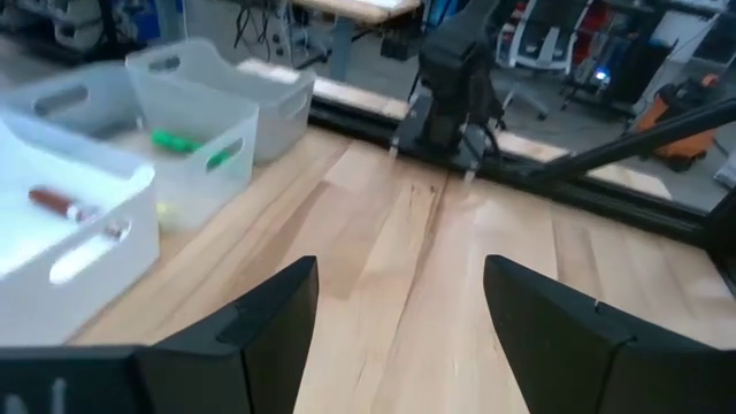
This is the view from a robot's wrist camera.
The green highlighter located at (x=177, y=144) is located 397 millimetres from the end effector's fingertips.
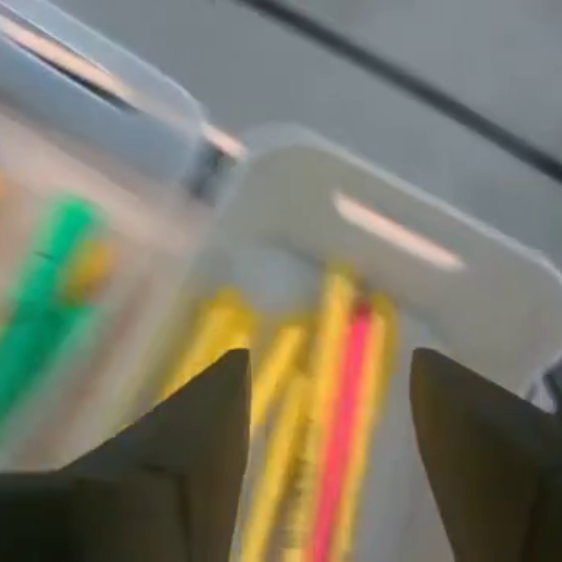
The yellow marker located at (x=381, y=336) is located 127 millimetres from the end effector's fingertips.
